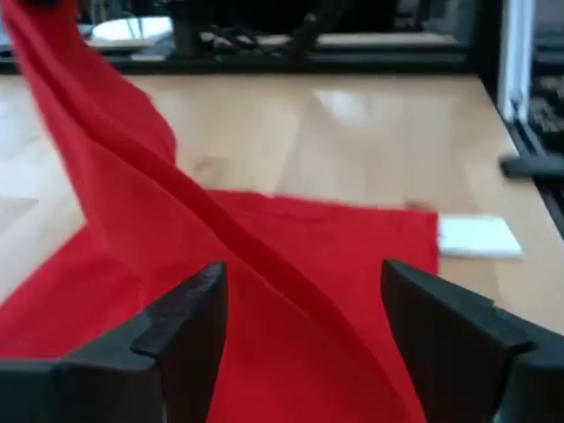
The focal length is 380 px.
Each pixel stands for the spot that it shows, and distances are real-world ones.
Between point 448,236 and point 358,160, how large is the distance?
0.105m

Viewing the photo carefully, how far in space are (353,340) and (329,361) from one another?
0.052ft

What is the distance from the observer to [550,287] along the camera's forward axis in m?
0.209

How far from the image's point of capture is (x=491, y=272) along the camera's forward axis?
0.219m

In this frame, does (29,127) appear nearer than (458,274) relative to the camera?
No

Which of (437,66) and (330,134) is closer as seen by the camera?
(330,134)

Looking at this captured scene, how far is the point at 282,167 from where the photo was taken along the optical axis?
12.52 inches

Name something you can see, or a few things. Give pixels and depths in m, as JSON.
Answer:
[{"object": "small white tag", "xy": [481, 239], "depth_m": 0.241}]

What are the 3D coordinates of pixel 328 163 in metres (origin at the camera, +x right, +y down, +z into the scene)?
(0.038, -0.040, 0.319)

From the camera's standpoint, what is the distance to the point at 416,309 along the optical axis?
8.6 cm

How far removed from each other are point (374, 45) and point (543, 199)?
12.57 inches

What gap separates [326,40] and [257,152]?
274mm

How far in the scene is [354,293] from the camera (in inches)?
8.26

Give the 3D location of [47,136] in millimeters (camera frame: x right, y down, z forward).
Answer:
(-248, -79, 391)

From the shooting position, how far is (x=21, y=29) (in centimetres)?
13.9

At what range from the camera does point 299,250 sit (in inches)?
9.37

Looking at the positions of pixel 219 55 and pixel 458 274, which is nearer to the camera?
pixel 458 274

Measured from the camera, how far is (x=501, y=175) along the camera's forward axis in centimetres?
29.3
